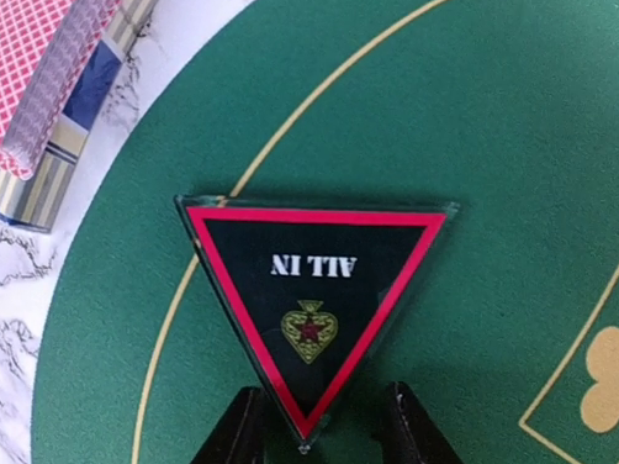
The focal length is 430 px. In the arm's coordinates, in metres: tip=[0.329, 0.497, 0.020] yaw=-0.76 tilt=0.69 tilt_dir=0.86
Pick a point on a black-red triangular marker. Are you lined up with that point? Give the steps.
Black-red triangular marker: pixel (308, 280)
Spot straight below the gripper: (323, 406)
Gap right in the picture ≈ -0.003 m
Gap up in the picture ≈ 0.030 m
Picture right, in the arm's axes = (cos(yaw), sin(yaw)) = (cos(-0.76), sin(-0.76)) = (0.725, -0.689)
Picture up, in the arm's axes = (-sin(yaw), cos(yaw)) = (0.689, 0.725)
Move = gap right × picture right + gap up × picture up = -0.003 × (0.725, -0.689) + 0.030 × (0.689, 0.725) = (0.018, 0.024) m
Target = tip + move = (0.329, 0.497) + (0.018, 0.024) = (0.347, 0.521) m
Length of the move = √(0.018² + 0.024²) = 0.030 m
Lined up (within 0.02 m)? 0.030 ≥ 0.02, so no
